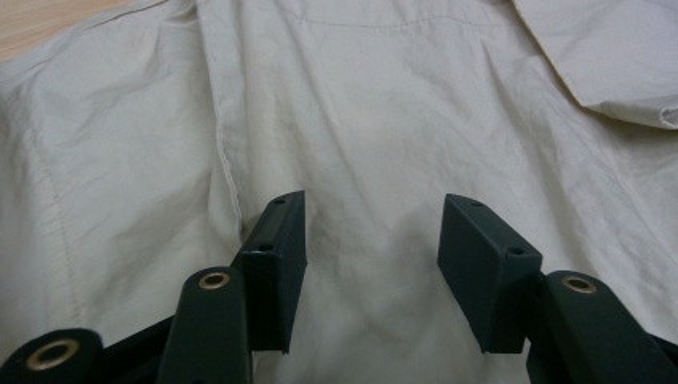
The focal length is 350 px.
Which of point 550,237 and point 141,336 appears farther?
point 550,237

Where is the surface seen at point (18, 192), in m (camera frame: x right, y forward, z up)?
(-0.105, 0.113, 0.000)

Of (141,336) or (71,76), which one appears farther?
(71,76)

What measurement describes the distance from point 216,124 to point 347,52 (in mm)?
72

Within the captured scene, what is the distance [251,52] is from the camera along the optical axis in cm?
13.6

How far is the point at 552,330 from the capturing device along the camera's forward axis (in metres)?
0.06

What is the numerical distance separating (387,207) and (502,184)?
0.131 ft

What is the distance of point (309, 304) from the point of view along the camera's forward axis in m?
0.09

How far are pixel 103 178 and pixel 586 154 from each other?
0.548ft

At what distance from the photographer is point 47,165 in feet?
0.39

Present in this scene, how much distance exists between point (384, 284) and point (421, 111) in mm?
78

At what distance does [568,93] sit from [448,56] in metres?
0.05

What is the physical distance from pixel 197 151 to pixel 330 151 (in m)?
0.04

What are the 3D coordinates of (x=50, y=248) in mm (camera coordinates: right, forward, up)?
(-90, 107, -18)

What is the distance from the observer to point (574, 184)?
4.25 inches

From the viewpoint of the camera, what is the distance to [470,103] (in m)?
0.14

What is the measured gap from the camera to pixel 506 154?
0.403 ft

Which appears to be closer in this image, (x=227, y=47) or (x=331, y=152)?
(x=331, y=152)

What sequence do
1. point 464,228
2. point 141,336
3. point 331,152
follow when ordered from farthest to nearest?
point 331,152 → point 464,228 → point 141,336

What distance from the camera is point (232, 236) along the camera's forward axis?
0.313ft

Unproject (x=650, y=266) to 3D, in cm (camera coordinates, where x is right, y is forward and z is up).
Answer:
(8.6, 9.4, -2.0)

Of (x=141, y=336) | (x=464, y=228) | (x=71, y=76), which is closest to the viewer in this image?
(x=141, y=336)

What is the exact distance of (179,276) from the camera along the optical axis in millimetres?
93
